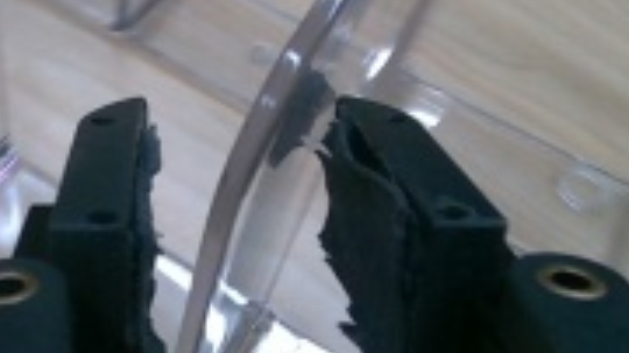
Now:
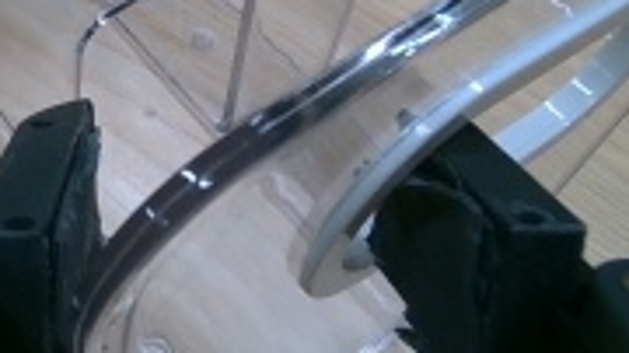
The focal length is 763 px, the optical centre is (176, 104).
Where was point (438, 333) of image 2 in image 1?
on the gripper
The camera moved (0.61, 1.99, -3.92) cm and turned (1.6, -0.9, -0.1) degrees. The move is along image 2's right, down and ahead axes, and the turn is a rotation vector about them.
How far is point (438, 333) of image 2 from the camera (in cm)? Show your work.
In image 1: it moves with the camera, so can't triangulate
Estimated depth ≈ 8.4 cm
